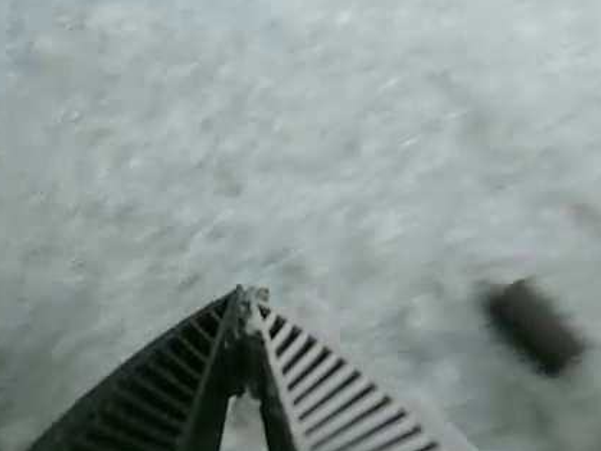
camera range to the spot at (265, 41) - 32.1 cm
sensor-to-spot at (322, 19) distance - 34.0 cm
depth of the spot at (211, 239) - 24.3 cm
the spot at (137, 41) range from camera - 30.7 cm
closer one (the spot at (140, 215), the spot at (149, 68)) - the spot at (140, 215)
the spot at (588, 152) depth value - 30.8 cm
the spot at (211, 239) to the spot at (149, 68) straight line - 10.1 cm
